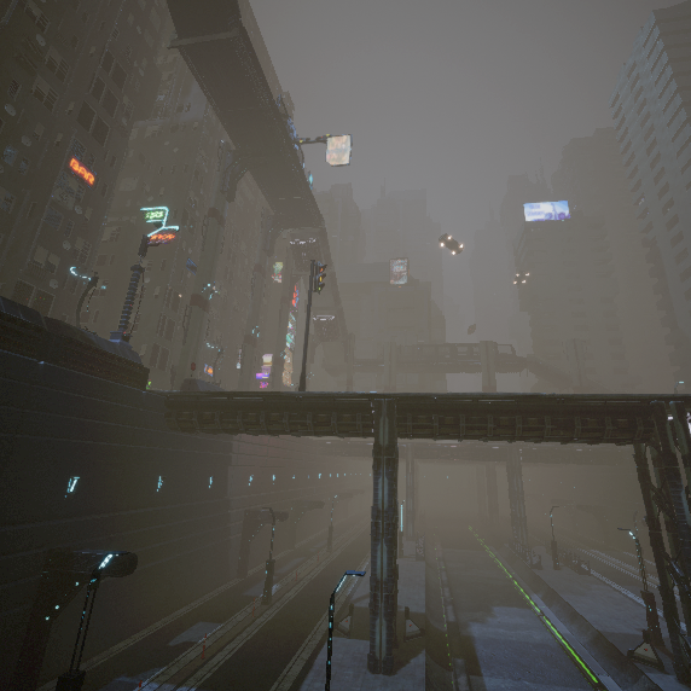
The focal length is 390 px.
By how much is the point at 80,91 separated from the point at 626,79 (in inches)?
3505

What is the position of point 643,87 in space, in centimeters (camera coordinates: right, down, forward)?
(5213, -4523, 6446)

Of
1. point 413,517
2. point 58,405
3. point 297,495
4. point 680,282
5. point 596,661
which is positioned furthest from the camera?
point 680,282

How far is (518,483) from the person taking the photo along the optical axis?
49.6 meters

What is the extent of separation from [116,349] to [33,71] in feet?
67.0

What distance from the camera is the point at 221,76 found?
31.2 metres

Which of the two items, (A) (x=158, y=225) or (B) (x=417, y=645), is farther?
(A) (x=158, y=225)

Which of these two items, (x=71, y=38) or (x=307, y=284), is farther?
(x=307, y=284)

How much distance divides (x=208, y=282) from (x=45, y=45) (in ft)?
62.1

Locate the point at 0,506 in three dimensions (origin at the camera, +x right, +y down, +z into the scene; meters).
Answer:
(-12.30, 5.73, 14.43)

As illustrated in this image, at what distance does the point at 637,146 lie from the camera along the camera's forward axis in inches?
2625

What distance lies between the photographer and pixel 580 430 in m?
18.3

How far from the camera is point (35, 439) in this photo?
15418 millimetres

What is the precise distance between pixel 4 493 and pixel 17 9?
29.3 meters

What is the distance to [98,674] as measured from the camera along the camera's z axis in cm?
1680

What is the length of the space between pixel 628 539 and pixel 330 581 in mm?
40223

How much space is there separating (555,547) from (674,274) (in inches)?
1882

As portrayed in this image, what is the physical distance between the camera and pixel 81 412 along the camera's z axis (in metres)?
17.4

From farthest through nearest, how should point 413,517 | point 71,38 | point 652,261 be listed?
point 652,261 → point 413,517 → point 71,38

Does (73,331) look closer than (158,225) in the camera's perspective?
Yes

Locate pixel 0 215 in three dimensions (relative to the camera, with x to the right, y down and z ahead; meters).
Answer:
(-21.78, -8.26, 24.86)

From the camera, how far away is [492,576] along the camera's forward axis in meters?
38.6

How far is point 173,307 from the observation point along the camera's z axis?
129 feet
